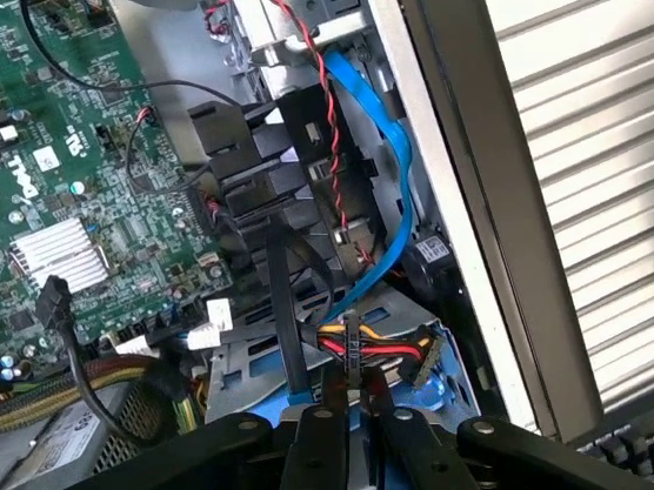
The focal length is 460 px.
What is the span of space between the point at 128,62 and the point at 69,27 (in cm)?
3.8

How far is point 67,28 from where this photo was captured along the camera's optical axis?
278mm

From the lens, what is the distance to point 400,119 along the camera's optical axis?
18.2cm

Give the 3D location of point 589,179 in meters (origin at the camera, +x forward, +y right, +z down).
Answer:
(0.392, 0.221, -0.055)

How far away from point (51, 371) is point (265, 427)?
0.265 metres

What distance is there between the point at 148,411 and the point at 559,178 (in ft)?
1.186

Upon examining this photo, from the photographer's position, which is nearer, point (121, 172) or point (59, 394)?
point (59, 394)

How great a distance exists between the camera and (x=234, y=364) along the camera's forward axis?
0.793ft

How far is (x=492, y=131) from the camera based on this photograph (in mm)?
180

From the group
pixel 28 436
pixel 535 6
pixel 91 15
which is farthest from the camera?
pixel 535 6

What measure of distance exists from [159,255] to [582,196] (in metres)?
0.343

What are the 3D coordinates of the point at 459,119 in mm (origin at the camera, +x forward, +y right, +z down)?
(178, 50, -48)

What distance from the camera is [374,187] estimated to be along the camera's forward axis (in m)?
0.243

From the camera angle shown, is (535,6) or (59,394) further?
(535,6)

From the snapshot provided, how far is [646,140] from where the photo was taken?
15.68 inches

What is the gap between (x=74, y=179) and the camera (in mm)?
292

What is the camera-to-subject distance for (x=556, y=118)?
0.379 m

